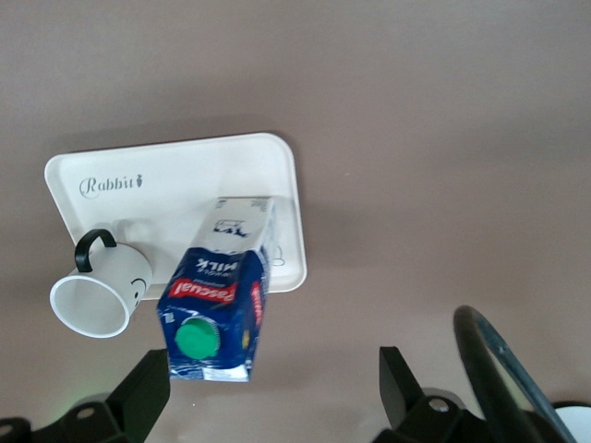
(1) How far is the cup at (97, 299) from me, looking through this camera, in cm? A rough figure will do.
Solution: 48 cm
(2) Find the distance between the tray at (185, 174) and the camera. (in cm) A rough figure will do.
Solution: 44 cm
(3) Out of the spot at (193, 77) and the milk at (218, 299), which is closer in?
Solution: The milk at (218, 299)
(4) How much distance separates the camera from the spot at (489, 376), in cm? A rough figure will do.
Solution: 10 cm
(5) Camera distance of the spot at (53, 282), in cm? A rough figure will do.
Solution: 53 cm
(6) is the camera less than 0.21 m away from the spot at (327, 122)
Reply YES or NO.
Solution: NO
